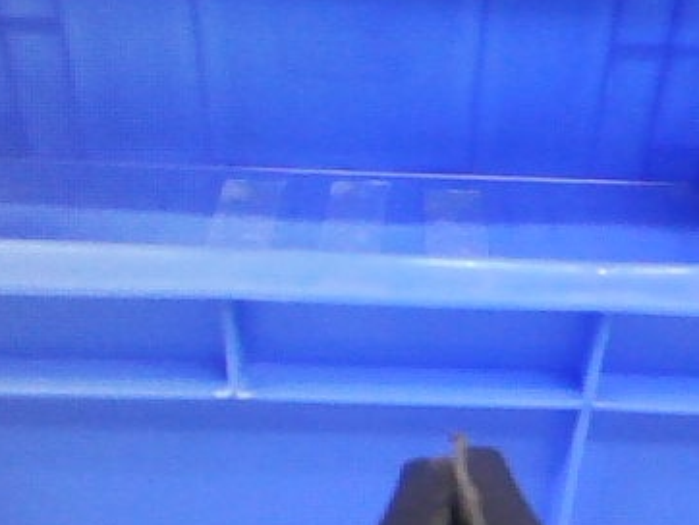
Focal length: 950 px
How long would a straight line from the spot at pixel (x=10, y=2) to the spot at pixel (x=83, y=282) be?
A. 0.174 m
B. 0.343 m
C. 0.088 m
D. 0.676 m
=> B
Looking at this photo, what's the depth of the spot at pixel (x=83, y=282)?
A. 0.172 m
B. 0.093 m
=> A
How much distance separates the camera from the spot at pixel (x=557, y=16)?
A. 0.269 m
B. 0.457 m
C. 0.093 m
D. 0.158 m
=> B
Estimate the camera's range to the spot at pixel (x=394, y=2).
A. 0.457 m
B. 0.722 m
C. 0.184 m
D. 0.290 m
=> A
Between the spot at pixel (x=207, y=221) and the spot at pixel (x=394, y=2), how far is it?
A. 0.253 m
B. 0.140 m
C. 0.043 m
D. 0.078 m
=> B
